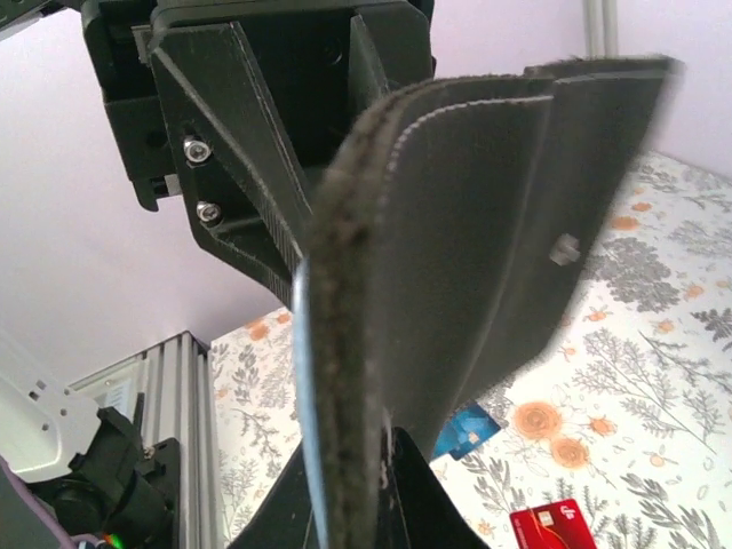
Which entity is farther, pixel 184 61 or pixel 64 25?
pixel 64 25

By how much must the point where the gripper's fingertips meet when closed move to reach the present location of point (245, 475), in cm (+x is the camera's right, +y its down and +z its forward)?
(-12.8, 17.8, 42.0)

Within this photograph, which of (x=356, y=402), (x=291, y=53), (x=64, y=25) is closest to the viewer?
(x=356, y=402)

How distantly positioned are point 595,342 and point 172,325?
1.913 ft

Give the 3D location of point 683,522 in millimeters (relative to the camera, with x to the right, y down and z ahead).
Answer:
(230, 179, 357)

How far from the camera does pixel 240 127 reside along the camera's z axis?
0.349 ft

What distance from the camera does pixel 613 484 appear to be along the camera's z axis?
15.42 inches

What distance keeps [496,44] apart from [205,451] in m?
0.644

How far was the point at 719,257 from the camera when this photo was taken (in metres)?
0.533

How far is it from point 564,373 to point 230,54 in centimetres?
46.0

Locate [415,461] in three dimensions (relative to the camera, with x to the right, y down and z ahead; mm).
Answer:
(8, 29, 75)

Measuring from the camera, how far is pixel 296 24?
12.8 centimetres

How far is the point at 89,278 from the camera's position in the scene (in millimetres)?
667

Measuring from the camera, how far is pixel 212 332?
770mm

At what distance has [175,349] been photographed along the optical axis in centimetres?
73.0

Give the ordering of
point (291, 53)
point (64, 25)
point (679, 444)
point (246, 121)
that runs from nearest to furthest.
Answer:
point (246, 121) < point (291, 53) < point (679, 444) < point (64, 25)

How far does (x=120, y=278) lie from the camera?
68.1 cm

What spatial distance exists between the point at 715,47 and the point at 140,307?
2.649ft

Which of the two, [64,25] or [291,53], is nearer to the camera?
[291,53]

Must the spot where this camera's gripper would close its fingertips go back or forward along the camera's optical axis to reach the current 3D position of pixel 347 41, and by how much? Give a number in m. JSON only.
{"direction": "forward", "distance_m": 0.042}

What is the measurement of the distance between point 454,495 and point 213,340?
19.02 inches

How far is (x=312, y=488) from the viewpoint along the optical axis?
67mm

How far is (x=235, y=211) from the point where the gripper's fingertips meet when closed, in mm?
82

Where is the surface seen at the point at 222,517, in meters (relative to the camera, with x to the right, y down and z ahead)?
(-0.145, 0.244, 0.485)

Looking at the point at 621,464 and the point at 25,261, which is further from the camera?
the point at 25,261

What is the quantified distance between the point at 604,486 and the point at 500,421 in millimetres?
102

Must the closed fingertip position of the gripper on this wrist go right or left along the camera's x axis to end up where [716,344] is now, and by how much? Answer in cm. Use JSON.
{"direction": "right", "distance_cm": 32.4}
